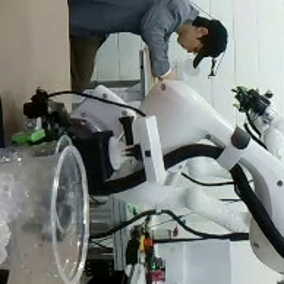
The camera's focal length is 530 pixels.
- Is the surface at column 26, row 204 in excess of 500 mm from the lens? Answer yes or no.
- no
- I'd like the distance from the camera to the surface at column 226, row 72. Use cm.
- The camera is 426 cm from the surface at column 226, row 72.
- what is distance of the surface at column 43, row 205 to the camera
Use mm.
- Around 303 mm.
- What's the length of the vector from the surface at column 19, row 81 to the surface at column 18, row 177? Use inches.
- Around 15 in, point to point.
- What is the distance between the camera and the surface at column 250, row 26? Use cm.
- 417 cm from the camera.
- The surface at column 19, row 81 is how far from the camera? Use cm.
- Roughly 67 cm from the viewpoint.
